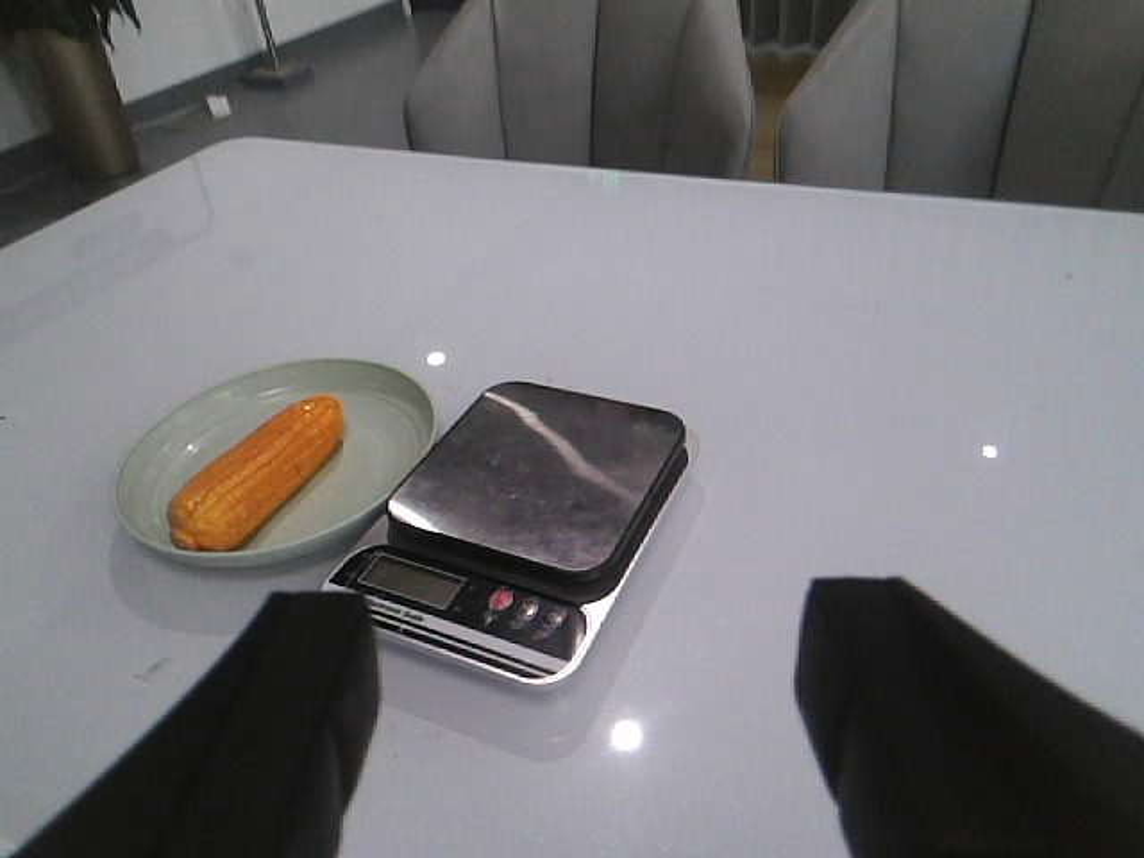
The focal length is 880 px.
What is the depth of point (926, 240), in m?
0.769
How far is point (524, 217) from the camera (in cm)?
88.6
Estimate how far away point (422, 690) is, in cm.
42.6
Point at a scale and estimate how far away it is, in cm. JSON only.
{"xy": [494, 563], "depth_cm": 45.0}
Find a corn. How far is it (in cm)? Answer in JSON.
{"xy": [240, 490], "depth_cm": 50.1}
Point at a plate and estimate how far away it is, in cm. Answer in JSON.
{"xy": [390, 420], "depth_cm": 59.6}
